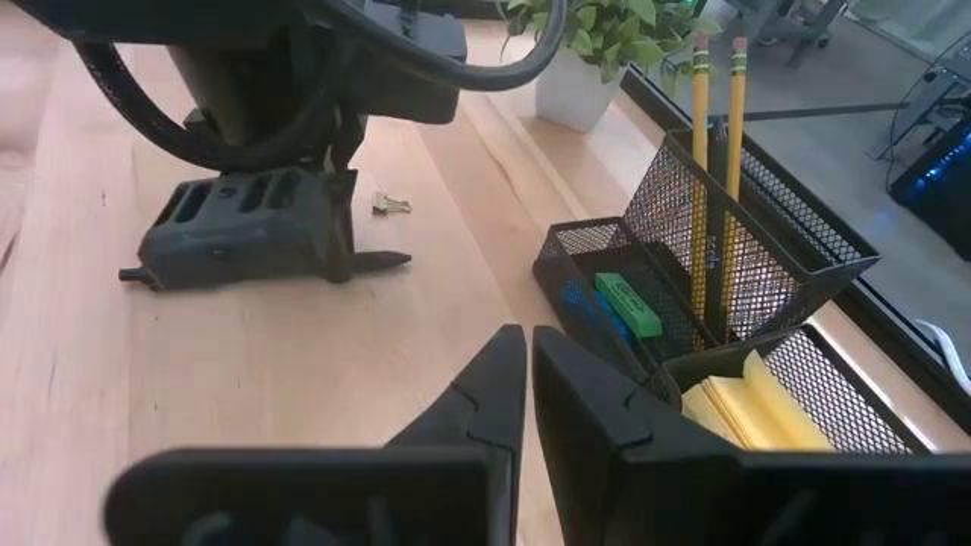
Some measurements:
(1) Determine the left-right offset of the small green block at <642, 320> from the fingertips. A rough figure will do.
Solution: 0.08 meters to the right, roughly.
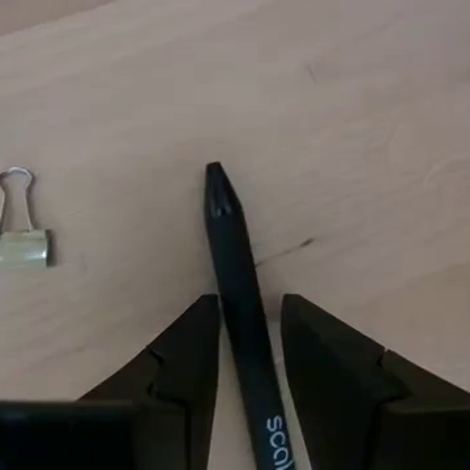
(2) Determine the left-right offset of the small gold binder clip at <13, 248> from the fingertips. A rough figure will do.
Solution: 0.06 meters to the left, roughly.
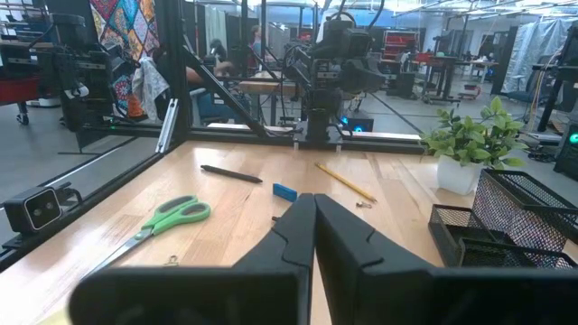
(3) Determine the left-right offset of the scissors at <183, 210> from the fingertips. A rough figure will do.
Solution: 0.17 meters to the left, roughly.
